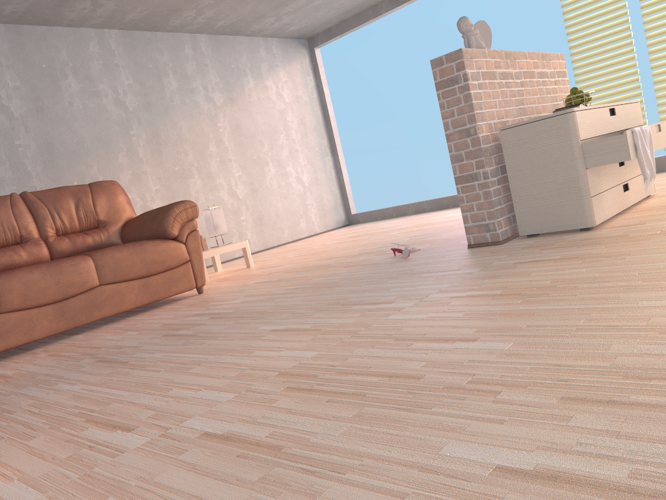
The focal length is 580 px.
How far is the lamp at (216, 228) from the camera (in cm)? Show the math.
Endpoints: (214, 205), (223, 245)
Physical size: about 35.7 cm
Size in the image = sqrt((223 - 214)^2 + (245 - 205)^2) = 41 px
Depth = focal length * physical size / size in the image = 580 * 35.7 / 41 = 505.0 cm
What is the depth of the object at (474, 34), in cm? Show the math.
Endpoints: (457, 28), (490, 28)
Physical size: about 19.0 cm
Size in the image = 490 - 457 = 33 px
Depth = focal length * physical size / size in the image = 580 * 19.0 / 33 = 333.9 cm
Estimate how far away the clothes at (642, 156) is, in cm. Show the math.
Endpoints: (638, 126), (654, 192)
Physical size: about 34.0 cm
Size in the image = sqrt((654 - 638)^2 + (192 - 126)^2) = 68 px
Depth = focal length * physical size / size in the image = 580 * 34.0 / 68 = 290.0 cm
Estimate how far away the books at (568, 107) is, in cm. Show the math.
Endpoints: (552, 111), (584, 103)
Physical size: about 18.4 cm
Size in the image = sqrt((584 - 552)^2 + (111 - 103)^2) = 33 px
Depth = focal length * physical size / size in the image = 580 * 18.4 / 33 = 323.4 cm
